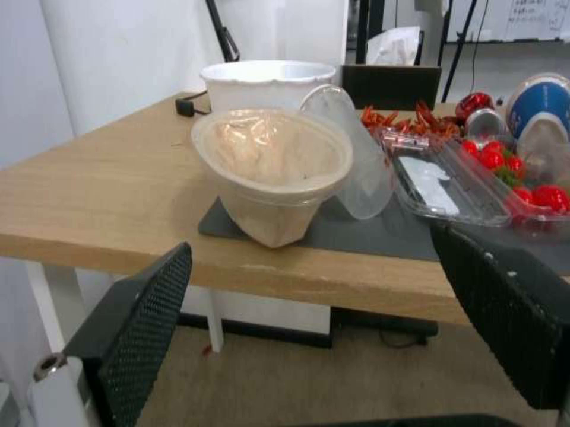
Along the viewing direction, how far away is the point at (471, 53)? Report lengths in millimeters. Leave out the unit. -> 2457
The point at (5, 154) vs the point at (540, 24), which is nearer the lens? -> point at (5, 154)
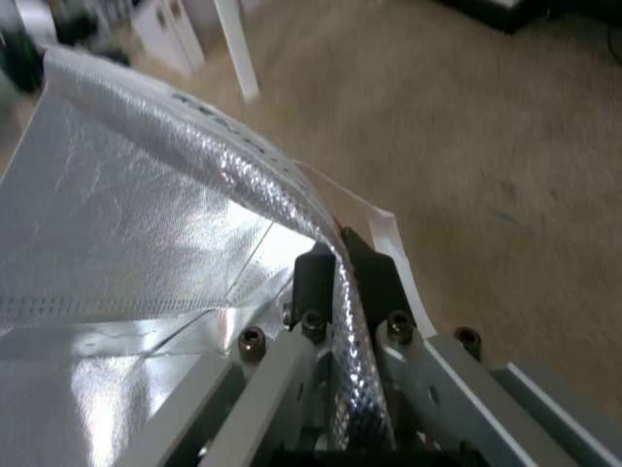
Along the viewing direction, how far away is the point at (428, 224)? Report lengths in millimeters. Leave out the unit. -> 608
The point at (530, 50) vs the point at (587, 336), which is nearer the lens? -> point at (587, 336)
